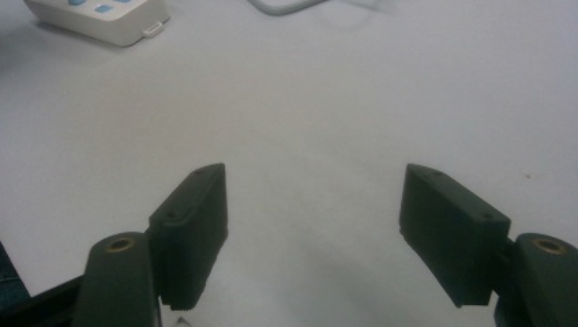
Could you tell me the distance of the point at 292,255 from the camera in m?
0.157

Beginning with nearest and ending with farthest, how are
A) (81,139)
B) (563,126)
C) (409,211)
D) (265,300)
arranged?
(409,211)
(265,300)
(563,126)
(81,139)

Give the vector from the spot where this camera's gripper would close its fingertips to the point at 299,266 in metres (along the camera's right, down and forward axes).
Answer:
(-0.003, 0.047, 0.041)

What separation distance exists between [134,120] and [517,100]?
284 mm

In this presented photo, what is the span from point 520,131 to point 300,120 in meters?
0.144

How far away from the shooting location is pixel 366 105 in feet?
0.715

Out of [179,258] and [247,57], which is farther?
[247,57]

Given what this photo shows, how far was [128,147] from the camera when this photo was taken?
214 mm

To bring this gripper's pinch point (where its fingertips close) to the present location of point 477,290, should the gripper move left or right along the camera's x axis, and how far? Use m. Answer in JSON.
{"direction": "right", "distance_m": 0.036}

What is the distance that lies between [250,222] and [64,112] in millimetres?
196

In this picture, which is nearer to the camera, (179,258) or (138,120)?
(179,258)

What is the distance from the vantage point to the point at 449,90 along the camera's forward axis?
220mm

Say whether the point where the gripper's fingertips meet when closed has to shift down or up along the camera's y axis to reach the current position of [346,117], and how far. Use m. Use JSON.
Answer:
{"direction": "up", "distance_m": 0.039}

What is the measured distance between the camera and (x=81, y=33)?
0.317m

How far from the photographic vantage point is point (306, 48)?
267 millimetres

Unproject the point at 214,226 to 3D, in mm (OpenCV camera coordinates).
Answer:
(-21, 18, 85)

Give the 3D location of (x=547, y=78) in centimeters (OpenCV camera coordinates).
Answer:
(19.2, -6.3, 21.9)

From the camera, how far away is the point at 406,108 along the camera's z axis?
8.39 inches

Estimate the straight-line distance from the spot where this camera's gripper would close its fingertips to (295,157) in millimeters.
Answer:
84

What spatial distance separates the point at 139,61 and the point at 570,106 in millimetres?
347

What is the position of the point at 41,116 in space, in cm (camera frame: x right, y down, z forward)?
(-20.5, -3.9, 24.4)

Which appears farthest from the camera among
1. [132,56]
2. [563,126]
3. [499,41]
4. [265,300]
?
[132,56]

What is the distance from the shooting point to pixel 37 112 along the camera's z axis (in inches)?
9.75

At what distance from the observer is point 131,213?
0.181 metres

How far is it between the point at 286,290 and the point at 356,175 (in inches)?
3.12

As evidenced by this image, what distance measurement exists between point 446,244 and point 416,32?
9.82 inches
